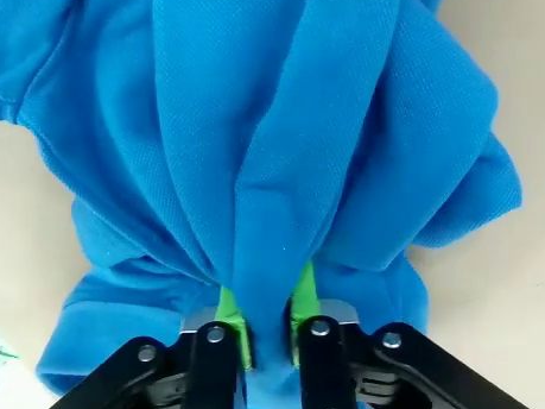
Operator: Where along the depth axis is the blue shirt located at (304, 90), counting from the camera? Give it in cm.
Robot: about 10.0 cm
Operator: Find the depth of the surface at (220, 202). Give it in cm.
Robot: about 11.6 cm
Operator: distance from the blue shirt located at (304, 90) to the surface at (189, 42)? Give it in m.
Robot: about 0.032 m
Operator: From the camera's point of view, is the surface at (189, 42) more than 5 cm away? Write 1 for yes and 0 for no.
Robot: 1
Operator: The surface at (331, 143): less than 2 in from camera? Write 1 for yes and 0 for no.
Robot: 0
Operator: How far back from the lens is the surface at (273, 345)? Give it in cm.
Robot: about 12.1 cm
